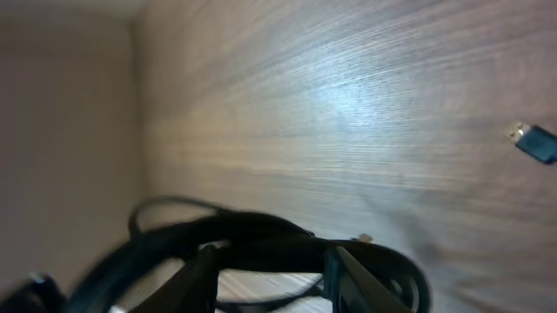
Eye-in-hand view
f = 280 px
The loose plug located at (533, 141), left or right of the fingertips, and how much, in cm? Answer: Roughly 18 cm right.
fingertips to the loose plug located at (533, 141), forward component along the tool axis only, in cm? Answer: 11 cm ahead.
